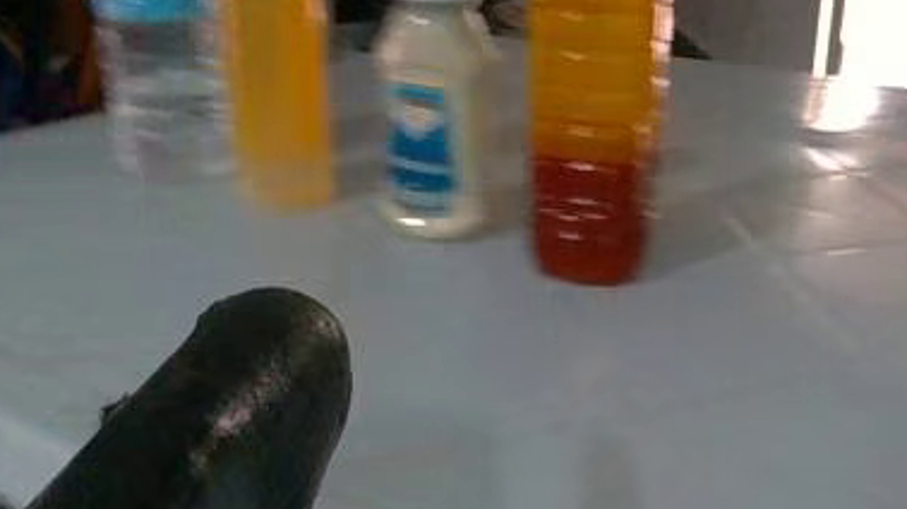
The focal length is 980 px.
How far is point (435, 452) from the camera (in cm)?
32.5
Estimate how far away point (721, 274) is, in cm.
46.4
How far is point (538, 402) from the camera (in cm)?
35.6
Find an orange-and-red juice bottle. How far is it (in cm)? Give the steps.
Location: (593, 46)
Endpoints: (529, 48), (670, 48)
Apparent span = 670 − 529 = 141 px
Physical span ≈ 6.0 cm
Distance from the camera = focal length × physical span ÷ apparent span = 980 × 6.0 ÷ 141 = 41.7 cm
